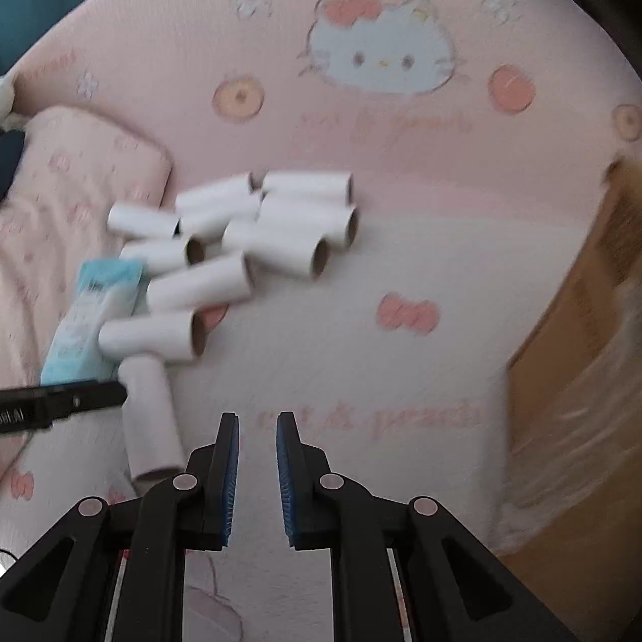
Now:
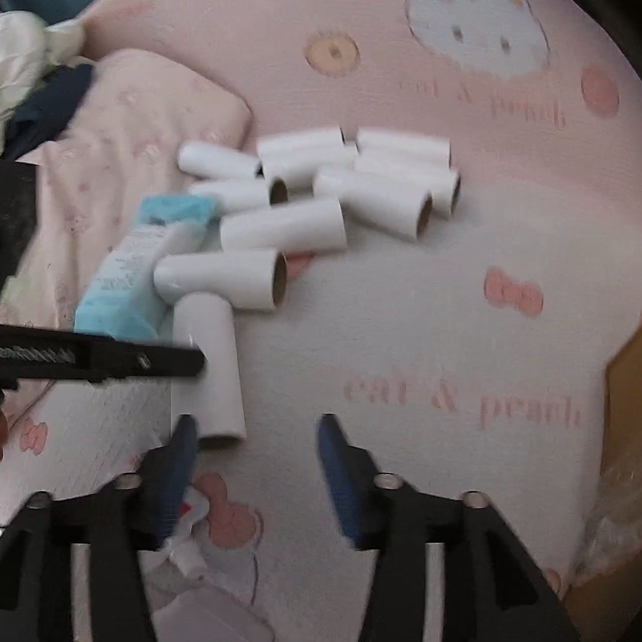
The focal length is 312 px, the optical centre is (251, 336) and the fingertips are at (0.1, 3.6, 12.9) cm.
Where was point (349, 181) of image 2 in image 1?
[253, 234]
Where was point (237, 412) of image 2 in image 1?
[176, 447]
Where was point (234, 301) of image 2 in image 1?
[164, 357]
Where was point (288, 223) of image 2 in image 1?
[201, 283]
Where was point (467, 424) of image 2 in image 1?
[361, 438]
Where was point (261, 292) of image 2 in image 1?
[184, 349]
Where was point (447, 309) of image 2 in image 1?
[343, 340]
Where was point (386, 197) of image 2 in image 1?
[285, 246]
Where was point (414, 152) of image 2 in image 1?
[314, 191]
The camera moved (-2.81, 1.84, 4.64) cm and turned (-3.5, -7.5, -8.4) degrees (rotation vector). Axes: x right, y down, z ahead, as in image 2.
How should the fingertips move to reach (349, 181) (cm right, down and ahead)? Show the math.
Same point in image 1: (253, 234)
Lens distortion: too large to triangulate
Depth ~ 22.5 cm
Right of the camera ~ 8.1 cm
Down from the camera ~ -12.8 cm
Offset = (right, down, depth) - fingertips = (8.1, -12.8, 22.5) - (0.1, 3.6, 12.9) = (8.0, -16.4, 9.6) cm
Would closing now pinch that exact spot? no
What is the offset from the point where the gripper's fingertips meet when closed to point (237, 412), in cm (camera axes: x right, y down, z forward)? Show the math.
Same point in image 1: (176, 447)
Lens distortion: too large to triangulate
Depth ~ 17.4 cm
Right of the camera = (x - centre x) * depth / focal length = (237 - 251) * 17.4 / 312 = -0.8 cm
Down from the camera = (y - centre y) * depth / focal length = (412 - 336) * 17.4 / 312 = 4.2 cm
Offset = (right, down, depth) - fingertips = (-0.8, 4.2, 17.4) - (0.1, 3.6, 12.9) = (-0.9, 0.6, 4.5) cm
Would closing now pinch that exact spot? no
